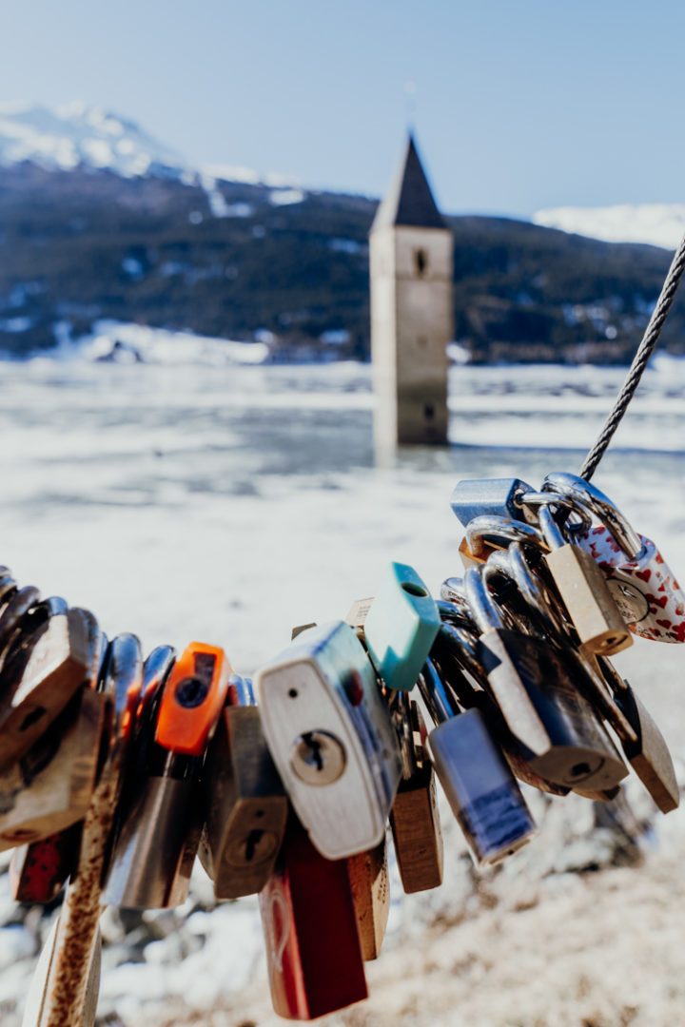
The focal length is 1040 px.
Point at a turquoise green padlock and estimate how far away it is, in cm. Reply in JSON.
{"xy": [401, 627], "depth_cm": 27.4}
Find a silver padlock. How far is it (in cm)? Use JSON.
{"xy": [332, 737], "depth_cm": 25.3}
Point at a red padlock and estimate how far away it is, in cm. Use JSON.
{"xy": [44, 865], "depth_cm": 27.7}
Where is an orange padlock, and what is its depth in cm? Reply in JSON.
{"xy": [193, 700], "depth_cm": 27.8}
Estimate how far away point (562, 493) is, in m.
0.32
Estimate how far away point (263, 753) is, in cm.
26.2
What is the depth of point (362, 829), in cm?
25.1
